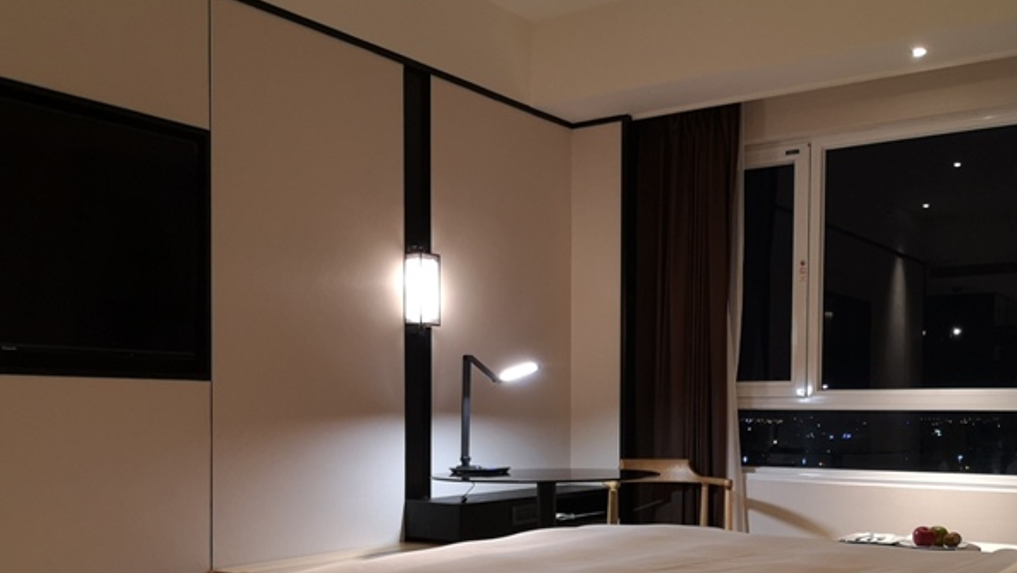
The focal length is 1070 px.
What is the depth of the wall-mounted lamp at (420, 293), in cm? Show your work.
Edges: (422, 251), (422, 326)
Real size ≈ 27.8 cm
Apparent size = 326 − 251 = 75 px
Depth = focal length × real size / apparent size = 1070 × 27.8 / 75 = 396.6 cm
